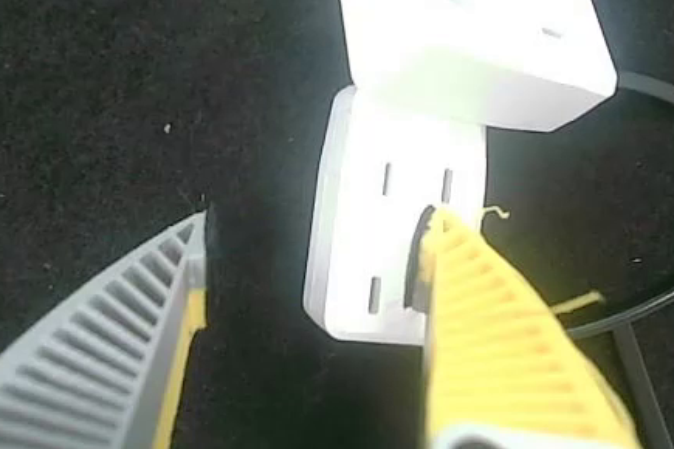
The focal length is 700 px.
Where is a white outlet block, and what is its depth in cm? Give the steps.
Location: (391, 161)
Endpoints: (375, 341), (413, 112)
Apparent size = √((413 − 375)² + (341 − 112)²) = 232 px
Real size ≈ 4.4 cm
Depth = focal length × real size / apparent size = 700 × 4.4 / 232 = 13.3 cm
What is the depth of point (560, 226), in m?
0.160
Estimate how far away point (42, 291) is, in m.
0.142
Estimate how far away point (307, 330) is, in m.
0.151
